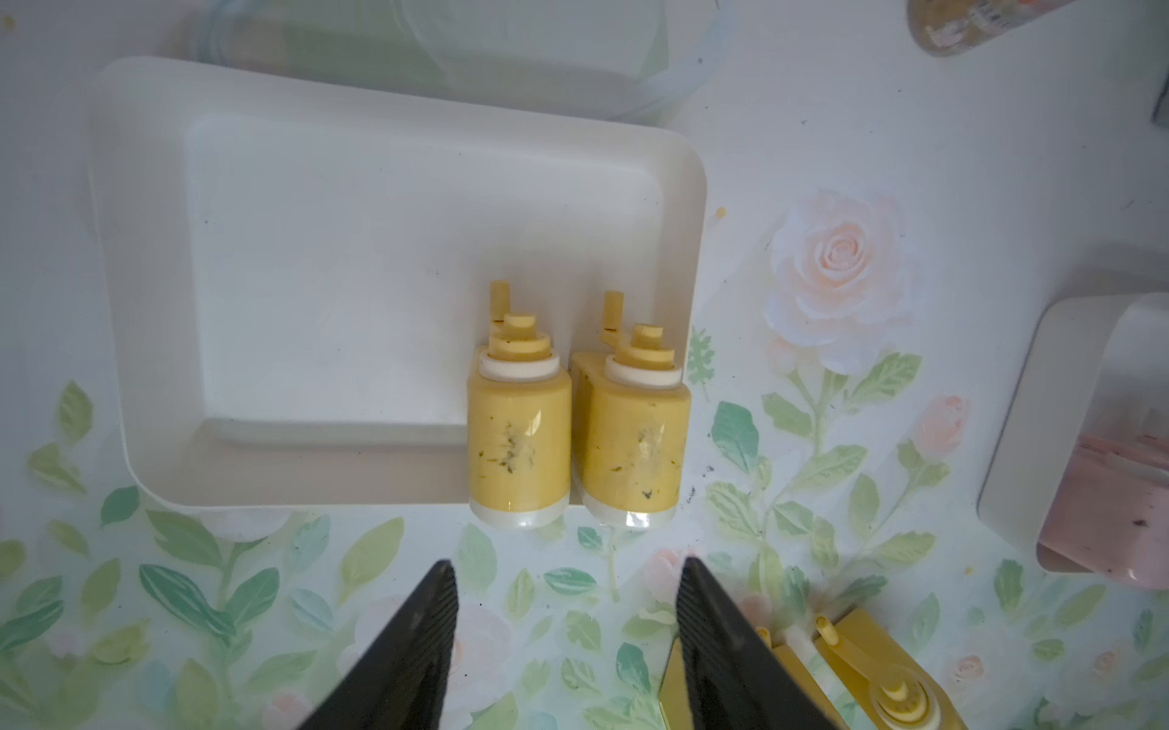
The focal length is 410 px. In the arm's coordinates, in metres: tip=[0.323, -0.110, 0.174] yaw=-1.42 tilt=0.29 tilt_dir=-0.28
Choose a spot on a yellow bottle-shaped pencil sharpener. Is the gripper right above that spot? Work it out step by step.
Yellow bottle-shaped pencil sharpener: pixel (517, 384)
Going straight down, the gripper lands at: (550, 441)
Offset right in the image ≈ -0.013 m
Offset up in the image ≈ 0.023 m
Image right, in the arm's axes = (cos(yaw), sin(yaw)) = (cos(-1.42), sin(-1.42)) = (0.150, -0.989)
Image up, in the arm's axes = (-sin(yaw), cos(yaw)) = (0.989, 0.150)
Move = offset right × image right + offset up × image up = -0.013 × (0.150, -0.989) + 0.023 × (0.989, 0.150) = (0.021, 0.016) m
Target = tip + move = (0.323, -0.110) + (0.021, 0.016) = (0.344, -0.094) m
Length of the move = √(0.021² + 0.016²) = 0.026 m
Lined up (within 0.02 m)? 0.026 ≥ 0.02, so no
